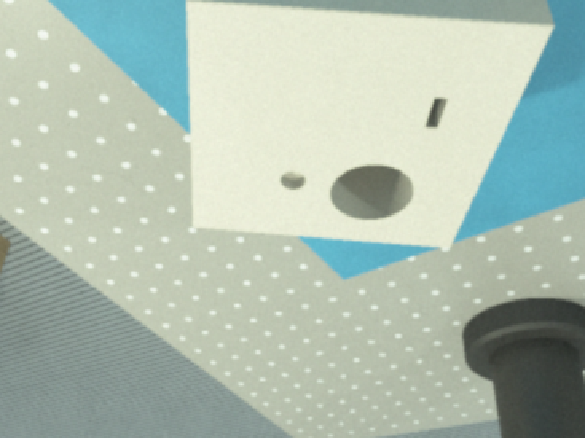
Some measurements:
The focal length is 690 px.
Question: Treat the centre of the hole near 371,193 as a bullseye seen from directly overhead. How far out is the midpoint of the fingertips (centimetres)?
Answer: 11 cm

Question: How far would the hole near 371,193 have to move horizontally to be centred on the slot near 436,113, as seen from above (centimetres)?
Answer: 5 cm

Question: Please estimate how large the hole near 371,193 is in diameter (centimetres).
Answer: 3 cm

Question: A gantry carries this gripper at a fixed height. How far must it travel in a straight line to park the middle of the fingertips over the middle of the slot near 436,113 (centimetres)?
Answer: 8 cm

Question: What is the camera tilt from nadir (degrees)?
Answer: 50 degrees

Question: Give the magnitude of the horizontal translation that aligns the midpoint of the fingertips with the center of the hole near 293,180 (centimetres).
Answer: 10 cm

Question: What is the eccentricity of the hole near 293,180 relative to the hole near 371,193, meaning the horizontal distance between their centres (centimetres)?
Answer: 3 cm

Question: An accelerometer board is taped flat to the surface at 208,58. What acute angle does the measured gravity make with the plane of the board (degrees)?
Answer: 90 degrees

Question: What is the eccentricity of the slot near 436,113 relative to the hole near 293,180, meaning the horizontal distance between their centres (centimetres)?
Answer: 6 cm

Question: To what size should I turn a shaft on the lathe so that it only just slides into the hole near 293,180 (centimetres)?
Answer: 1 cm

